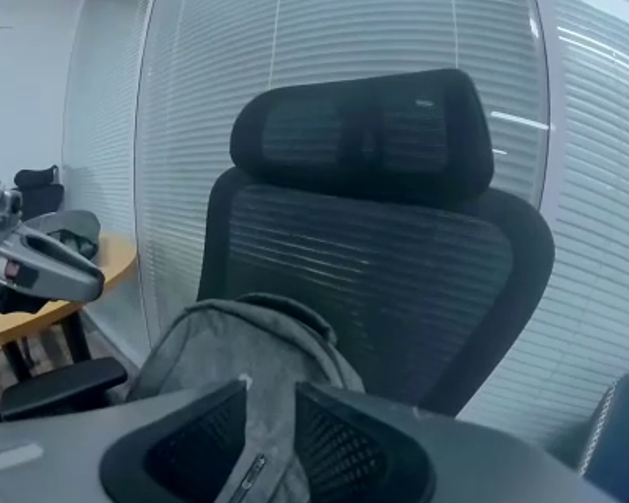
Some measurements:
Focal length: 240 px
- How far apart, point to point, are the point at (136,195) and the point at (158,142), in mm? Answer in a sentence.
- The point at (136,195) and the point at (158,142) are 215 millimeters apart.
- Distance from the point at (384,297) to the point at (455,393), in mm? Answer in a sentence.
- The vector from the point at (455,393) to the point at (384,297) has a length of 149 millimeters.
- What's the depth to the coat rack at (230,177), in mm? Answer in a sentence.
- This photo doesn't show any coat rack.
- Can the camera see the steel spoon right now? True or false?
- False.
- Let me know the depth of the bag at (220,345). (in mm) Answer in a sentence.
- The distance between the lens and the bag at (220,345) is 292 millimeters.
